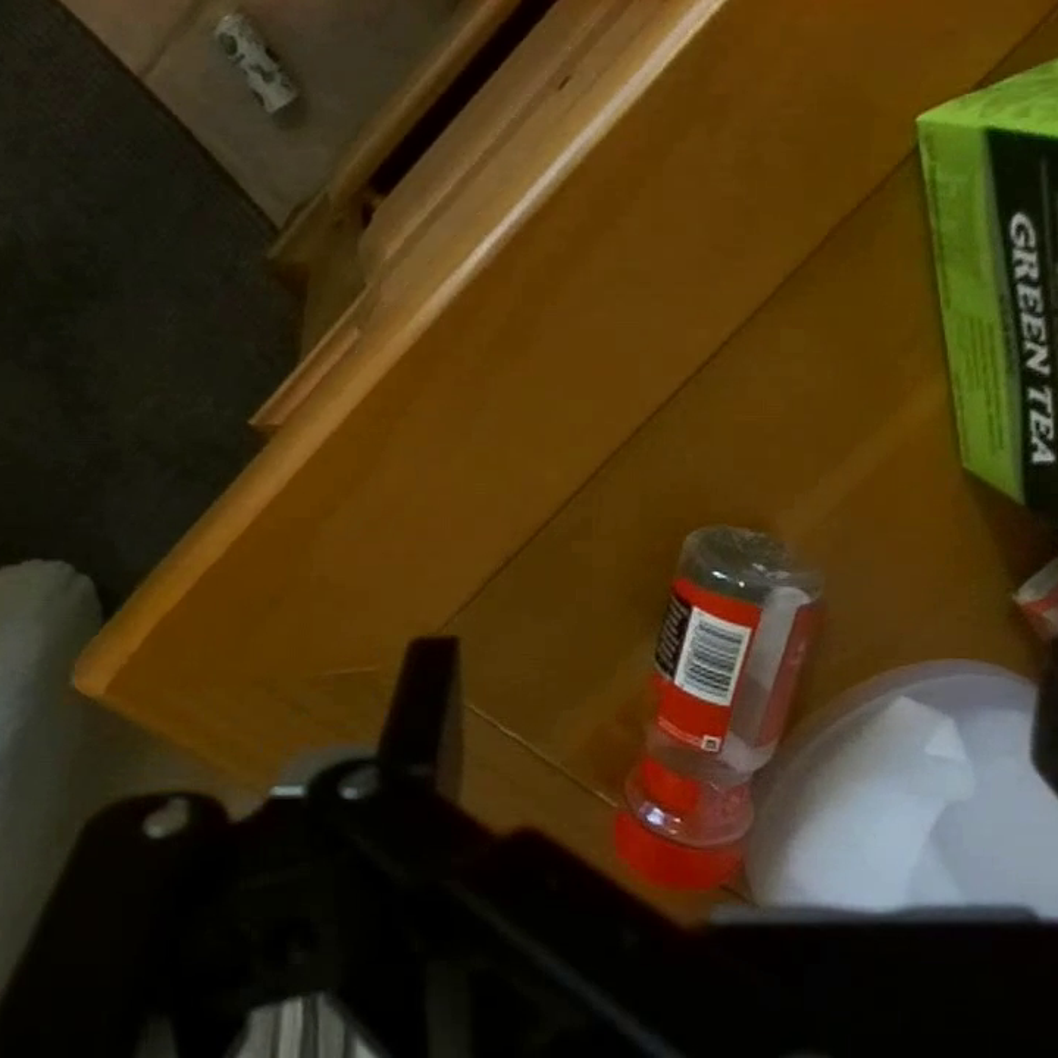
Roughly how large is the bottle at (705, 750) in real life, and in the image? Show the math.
Physical span ≈ 14.4 cm
Opposite edges: (670, 886), (763, 535)
Apparent span = √((763 − 670)² + (886 − 535)²) = 363 px
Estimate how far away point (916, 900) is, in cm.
35.4
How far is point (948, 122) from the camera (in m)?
0.33
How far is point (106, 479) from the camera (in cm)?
120.4
